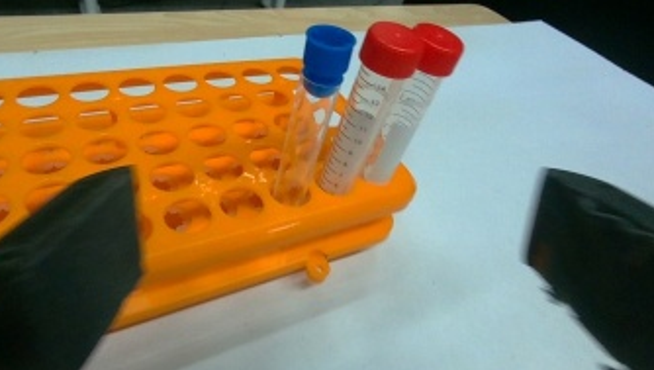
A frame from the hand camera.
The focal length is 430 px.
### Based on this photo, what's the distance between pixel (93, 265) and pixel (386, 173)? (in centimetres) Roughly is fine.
15 cm

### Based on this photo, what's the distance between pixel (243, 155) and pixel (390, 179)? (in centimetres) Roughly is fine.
7 cm

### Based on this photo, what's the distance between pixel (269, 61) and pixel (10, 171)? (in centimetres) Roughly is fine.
15 cm

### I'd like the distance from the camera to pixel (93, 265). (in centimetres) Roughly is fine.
7 cm

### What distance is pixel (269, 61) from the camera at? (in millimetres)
257 mm

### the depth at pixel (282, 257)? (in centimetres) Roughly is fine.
19 cm

